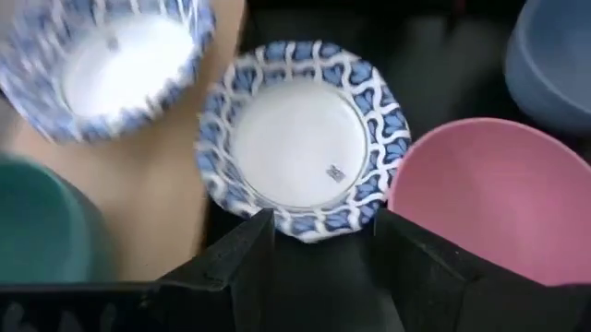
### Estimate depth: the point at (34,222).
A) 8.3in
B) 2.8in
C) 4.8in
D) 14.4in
A) 8.3in

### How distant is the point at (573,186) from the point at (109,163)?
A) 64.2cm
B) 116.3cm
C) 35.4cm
C) 35.4cm

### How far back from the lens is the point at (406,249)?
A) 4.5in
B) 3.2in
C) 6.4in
B) 3.2in

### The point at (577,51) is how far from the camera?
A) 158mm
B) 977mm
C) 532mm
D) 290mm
D) 290mm

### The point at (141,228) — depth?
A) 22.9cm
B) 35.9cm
A) 22.9cm

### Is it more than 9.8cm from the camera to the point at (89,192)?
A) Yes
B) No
A) Yes

